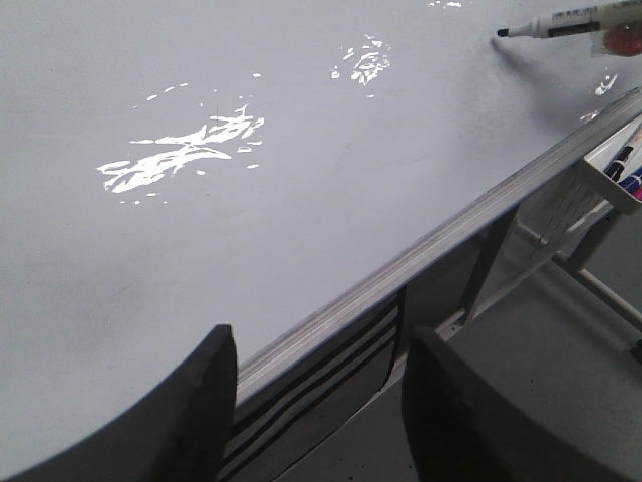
**To get the tool pointing straight at the marker at column 592, row 19, which way do I go and by how much, in m? Answer in JSON. Positive means right and down.**
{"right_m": 0.162, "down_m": -0.080}

**How far is the marker at column 592, row 19 in front of your fingers, counting only the gripper's forward direction, in m? Answer in JSON.**
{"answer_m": 0.216}

